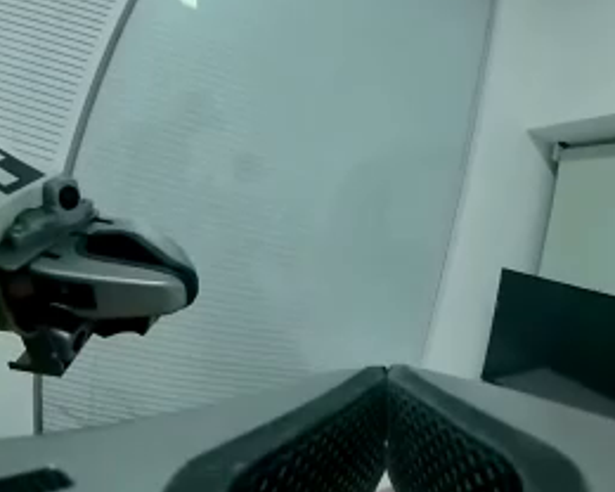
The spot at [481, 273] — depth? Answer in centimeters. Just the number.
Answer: 117.4
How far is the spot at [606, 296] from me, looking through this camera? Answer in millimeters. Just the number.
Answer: 624
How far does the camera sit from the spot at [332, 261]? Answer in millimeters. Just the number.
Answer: 1042
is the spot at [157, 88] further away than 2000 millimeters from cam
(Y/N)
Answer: N
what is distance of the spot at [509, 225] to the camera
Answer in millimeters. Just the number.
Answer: 1184
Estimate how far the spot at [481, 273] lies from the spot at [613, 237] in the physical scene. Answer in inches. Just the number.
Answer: 18.9
